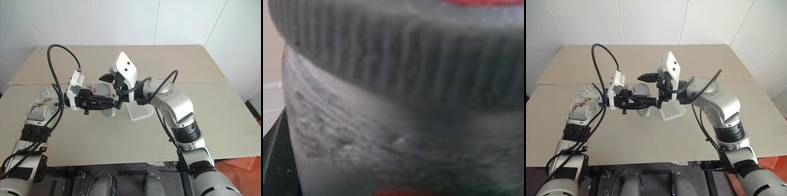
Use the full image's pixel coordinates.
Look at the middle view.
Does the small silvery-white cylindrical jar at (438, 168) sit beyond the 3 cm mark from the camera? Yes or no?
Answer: Yes
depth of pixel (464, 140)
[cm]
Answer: 5.7 cm.
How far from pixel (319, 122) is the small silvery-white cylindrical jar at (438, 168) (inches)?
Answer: ~0.8 in
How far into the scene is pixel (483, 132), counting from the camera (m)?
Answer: It's about 0.056 m away.
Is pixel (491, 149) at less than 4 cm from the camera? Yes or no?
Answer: No
